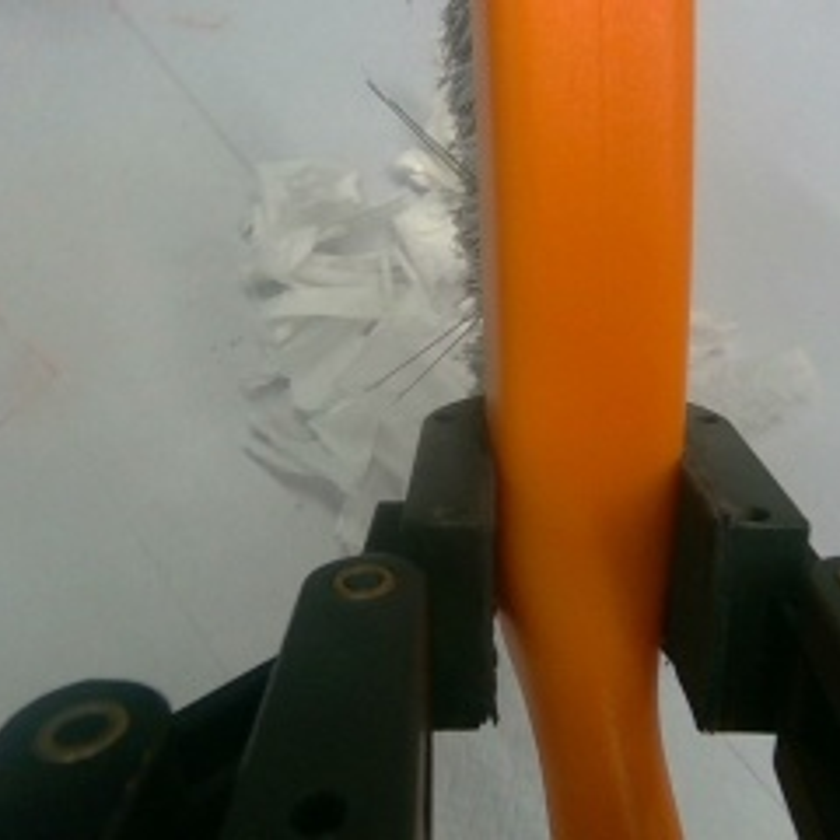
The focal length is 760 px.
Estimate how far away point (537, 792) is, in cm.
19.0
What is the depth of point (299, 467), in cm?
21.6
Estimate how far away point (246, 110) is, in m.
0.262
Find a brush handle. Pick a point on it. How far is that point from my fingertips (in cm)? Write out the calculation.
Where the fingertips would meet: pixel (562, 463), depth ≈ 11.2 cm
Brush handle: pixel (582, 61), depth ≈ 7.7 cm
Ahead = object depth − fingertip depth = 7.7 − 11.2 = -3.5 cm
Right of the fingertips ≈ -0.1 cm
Down from the fingertips ≈ -4.3 cm
Distance = √(ahead² + right² + down²) = √((-3.5)² + (-0.1)² + (-4.3)²) = 5.5 cm
